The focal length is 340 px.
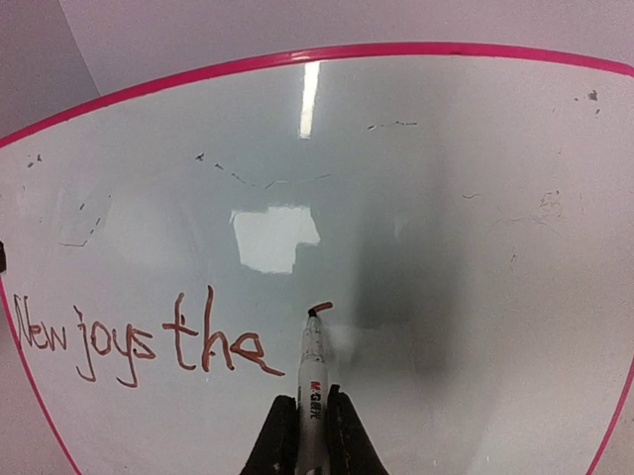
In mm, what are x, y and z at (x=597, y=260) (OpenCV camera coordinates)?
(140, 10, 126)

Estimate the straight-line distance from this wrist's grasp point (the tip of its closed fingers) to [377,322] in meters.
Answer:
0.06

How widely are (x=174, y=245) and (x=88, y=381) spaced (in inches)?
4.88

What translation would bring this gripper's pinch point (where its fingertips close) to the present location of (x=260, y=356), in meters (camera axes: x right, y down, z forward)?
(-0.025, 0.002, 0.056)

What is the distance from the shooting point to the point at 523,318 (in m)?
0.14

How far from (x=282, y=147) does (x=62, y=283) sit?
15.4 centimetres

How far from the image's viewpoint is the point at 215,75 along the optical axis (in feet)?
0.42

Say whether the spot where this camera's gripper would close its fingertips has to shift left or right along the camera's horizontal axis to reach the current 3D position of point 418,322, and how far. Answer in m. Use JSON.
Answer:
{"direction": "right", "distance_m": 0.044}

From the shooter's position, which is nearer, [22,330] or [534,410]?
[534,410]

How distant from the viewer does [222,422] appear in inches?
6.28

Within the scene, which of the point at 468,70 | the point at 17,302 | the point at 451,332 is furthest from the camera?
the point at 17,302

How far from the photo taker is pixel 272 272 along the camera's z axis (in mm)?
140

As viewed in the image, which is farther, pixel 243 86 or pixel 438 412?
pixel 438 412

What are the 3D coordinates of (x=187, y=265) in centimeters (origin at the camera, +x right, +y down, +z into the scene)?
(-5.4, 1.1, 14.4)

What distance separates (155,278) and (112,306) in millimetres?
38

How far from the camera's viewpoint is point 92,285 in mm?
161

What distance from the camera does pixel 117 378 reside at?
0.553ft

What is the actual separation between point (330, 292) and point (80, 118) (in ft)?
0.50

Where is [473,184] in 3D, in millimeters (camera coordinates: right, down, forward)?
(65, -22, 125)

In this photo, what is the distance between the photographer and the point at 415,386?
14.6 cm

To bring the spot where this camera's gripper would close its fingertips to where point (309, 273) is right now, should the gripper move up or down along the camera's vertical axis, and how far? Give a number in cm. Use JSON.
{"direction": "up", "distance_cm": 3.8}

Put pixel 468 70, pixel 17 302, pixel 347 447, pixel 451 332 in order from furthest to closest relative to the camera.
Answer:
pixel 17 302
pixel 451 332
pixel 468 70
pixel 347 447

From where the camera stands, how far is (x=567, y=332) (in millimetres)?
134

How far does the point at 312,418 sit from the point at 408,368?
0.08 meters

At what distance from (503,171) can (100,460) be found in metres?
0.32

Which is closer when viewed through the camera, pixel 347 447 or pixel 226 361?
pixel 347 447

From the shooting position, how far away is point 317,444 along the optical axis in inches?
2.88
